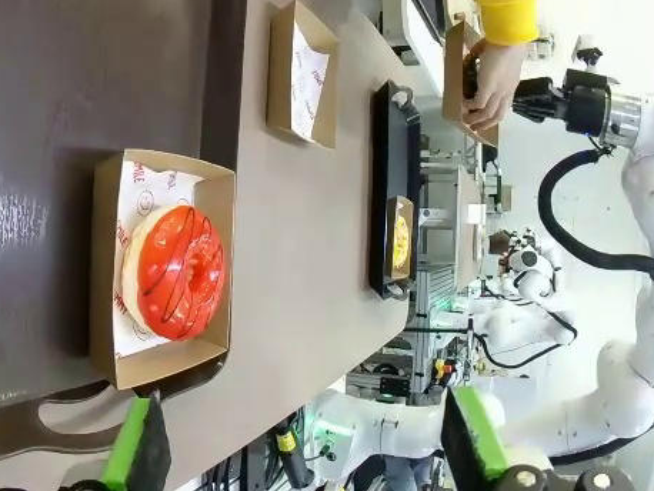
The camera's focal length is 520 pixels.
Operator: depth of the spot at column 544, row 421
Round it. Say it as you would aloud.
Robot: Seventy-seven centimetres.
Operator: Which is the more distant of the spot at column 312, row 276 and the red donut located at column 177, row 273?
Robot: The spot at column 312, row 276.
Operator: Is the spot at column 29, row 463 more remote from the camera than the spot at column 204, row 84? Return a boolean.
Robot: False
